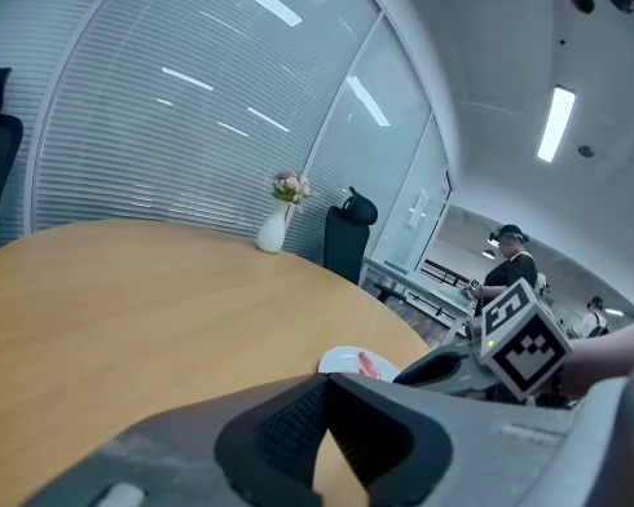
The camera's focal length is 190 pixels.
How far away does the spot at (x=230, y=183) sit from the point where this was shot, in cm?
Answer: Roughly 78.7 centimeters.
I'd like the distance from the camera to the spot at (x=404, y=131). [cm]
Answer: Roughly 144.5 centimeters.
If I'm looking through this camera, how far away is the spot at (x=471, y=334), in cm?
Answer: Roughly 17.7 centimeters.
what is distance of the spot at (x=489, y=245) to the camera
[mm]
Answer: Roughly 2910 millimeters.
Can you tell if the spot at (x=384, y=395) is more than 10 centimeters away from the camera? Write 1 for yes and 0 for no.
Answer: 0
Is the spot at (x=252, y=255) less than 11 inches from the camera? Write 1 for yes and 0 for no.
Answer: 0
